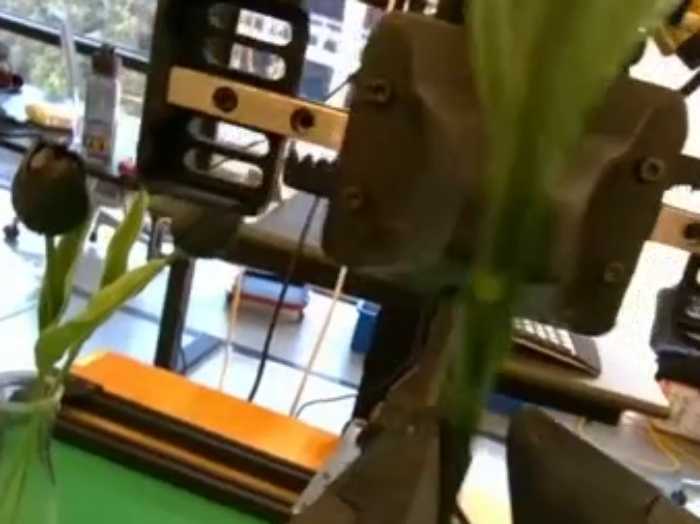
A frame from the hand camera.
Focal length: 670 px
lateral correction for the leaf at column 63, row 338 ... 21.1 cm to the left
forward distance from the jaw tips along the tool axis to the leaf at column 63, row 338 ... 25.8 cm
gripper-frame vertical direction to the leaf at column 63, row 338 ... down
